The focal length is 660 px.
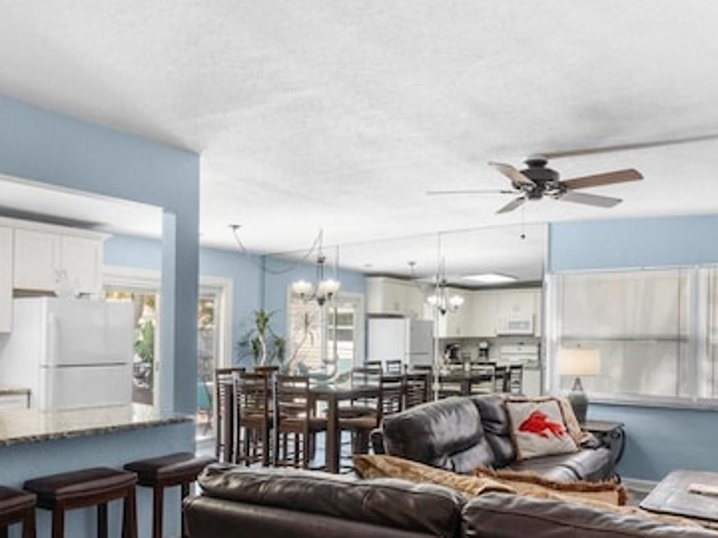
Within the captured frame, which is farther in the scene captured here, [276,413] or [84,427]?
[276,413]

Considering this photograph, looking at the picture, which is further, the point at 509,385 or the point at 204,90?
the point at 509,385

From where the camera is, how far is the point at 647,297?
19.8 feet

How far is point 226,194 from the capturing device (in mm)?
5408

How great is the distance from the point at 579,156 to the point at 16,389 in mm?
4523

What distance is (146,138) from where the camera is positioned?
403 cm

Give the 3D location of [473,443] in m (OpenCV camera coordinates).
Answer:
(0.82, 1.25, 4.59)

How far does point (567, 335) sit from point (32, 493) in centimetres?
492

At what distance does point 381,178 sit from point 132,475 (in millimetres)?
2635

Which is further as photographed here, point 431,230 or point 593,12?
point 431,230

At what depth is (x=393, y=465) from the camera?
96.8 inches

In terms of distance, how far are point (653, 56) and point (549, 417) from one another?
3161mm

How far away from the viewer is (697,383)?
224 inches

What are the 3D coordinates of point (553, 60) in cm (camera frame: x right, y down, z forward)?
(81, -85, 282)

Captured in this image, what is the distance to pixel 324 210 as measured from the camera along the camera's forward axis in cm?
595

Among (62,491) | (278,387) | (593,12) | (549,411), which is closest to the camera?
(593,12)

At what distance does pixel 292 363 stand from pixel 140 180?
17.5 feet

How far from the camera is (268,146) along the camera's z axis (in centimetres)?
413

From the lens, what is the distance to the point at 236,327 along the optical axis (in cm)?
838

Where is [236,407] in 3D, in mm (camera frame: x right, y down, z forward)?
(-1222, 1402, 6573)

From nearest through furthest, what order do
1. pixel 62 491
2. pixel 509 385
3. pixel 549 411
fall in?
pixel 62 491 → pixel 549 411 → pixel 509 385

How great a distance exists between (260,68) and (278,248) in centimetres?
528

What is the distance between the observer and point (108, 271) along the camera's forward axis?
6839 mm
